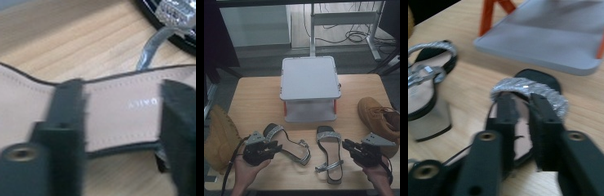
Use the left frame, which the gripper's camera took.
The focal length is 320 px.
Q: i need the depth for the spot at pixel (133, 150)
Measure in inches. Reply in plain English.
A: From the viewpoint of this photo, the spot at pixel (133, 150) is 6.3 in away.
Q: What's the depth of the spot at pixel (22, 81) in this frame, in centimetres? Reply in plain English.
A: Measured from the camera, the spot at pixel (22, 81) is 20.0 cm away.
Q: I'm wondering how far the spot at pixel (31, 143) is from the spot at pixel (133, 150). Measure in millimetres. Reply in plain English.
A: Measured point to point, the spot at pixel (133, 150) and the spot at pixel (31, 143) are 87 mm apart.
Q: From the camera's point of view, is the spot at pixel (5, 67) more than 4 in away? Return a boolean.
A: true
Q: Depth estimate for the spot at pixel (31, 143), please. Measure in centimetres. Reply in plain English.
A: In this image, the depth of the spot at pixel (31, 143) is roughly 8.2 cm.
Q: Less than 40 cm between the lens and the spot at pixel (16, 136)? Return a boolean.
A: true
